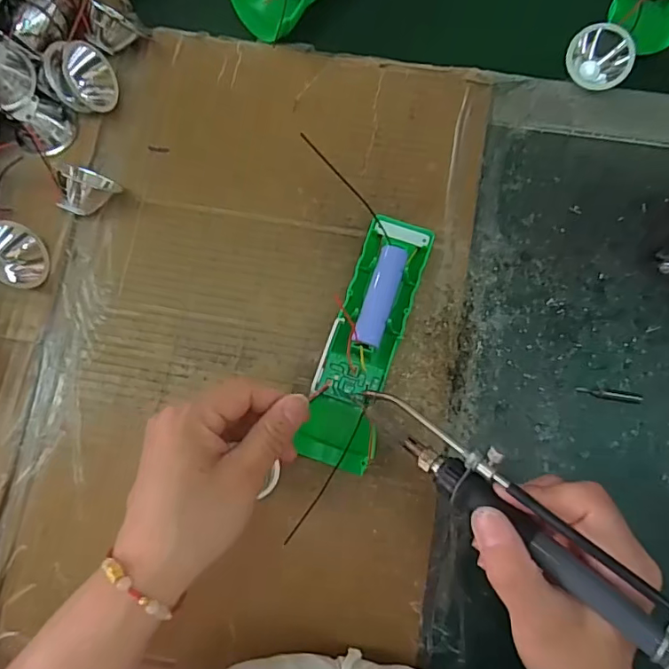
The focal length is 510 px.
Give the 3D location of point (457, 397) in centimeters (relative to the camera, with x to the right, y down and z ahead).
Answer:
(7.9, 4.1, 33.1)

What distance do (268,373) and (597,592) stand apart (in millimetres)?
211

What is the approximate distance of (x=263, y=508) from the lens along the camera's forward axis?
316mm

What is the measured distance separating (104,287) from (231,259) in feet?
0.28

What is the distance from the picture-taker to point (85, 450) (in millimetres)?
326

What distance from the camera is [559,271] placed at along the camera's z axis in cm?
34.1

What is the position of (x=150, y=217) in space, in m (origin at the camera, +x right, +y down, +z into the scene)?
(-0.127, -0.080, 0.353)

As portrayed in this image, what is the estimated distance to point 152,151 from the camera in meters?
0.36

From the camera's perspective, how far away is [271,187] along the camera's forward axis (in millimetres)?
352

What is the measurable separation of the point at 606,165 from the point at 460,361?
0.547 ft

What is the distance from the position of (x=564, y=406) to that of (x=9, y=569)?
1.173 feet

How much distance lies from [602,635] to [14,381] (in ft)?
1.15

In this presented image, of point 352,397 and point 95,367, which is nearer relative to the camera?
point 352,397

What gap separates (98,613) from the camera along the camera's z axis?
22.1 centimetres

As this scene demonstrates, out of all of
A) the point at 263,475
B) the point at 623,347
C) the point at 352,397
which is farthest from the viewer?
the point at 623,347

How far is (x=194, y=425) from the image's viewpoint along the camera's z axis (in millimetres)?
246

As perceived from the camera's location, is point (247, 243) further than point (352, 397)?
Yes

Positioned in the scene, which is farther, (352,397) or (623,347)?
(623,347)

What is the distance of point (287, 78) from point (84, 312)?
0.699 ft

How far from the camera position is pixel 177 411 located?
0.25 m

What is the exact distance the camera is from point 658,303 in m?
0.33

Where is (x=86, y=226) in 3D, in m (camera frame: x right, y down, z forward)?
(-0.169, -0.074, 0.351)

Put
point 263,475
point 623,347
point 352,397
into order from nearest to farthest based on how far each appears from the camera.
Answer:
1. point 263,475
2. point 352,397
3. point 623,347
